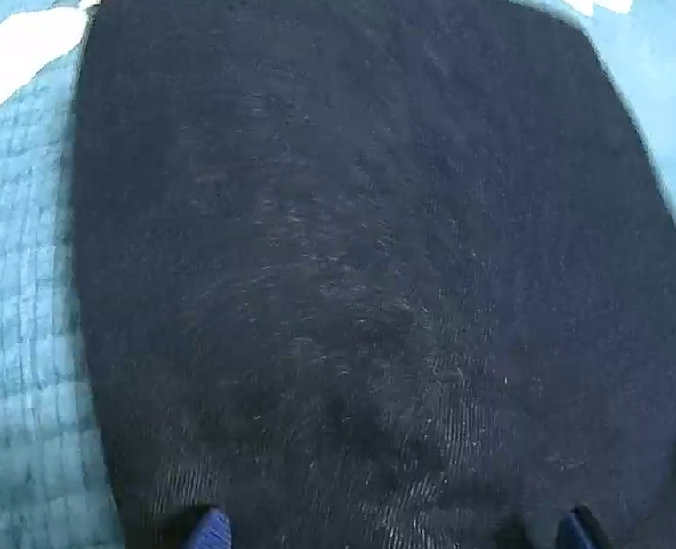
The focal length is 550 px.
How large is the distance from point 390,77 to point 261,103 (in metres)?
0.067

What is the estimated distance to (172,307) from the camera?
0.181 m

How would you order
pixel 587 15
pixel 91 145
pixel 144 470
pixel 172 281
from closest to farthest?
1. pixel 144 470
2. pixel 172 281
3. pixel 91 145
4. pixel 587 15

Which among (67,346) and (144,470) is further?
(67,346)

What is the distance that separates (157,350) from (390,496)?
9.0 cm

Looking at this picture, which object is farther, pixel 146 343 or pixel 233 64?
pixel 233 64

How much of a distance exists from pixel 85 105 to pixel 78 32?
8.9 centimetres

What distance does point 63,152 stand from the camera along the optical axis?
0.231m

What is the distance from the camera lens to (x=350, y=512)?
15.6 cm

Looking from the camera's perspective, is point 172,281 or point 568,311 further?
point 568,311

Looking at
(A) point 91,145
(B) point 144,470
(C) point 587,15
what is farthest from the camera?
(C) point 587,15

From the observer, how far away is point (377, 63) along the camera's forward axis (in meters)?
0.258

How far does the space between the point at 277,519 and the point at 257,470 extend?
0.054 ft

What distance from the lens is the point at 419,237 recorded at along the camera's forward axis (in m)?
0.212

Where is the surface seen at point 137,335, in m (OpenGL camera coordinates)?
(-0.068, -0.018, -0.176)

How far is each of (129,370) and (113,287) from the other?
32 mm

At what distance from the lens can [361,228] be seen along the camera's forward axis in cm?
20.7

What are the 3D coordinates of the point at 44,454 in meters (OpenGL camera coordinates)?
(-0.108, -0.059, -0.168)

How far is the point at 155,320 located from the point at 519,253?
147mm

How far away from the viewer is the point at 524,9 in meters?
0.337

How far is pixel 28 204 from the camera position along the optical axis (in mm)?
215

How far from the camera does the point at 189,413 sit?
165 mm

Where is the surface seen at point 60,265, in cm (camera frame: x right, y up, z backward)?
(-11.4, 0.8, -20.5)
